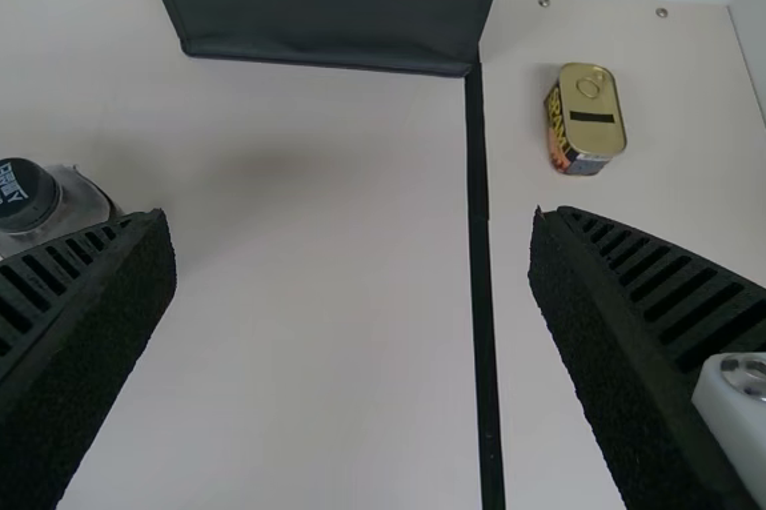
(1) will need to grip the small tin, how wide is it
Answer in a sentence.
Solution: The physical width of the small tin comes out to 63mm.
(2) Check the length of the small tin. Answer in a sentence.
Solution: The overall length of the small tin works out to 107mm.
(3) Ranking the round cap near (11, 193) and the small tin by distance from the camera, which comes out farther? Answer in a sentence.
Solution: Between the round cap near (11, 193) and the small tin, the greater distance from the camera belongs to the small tin.
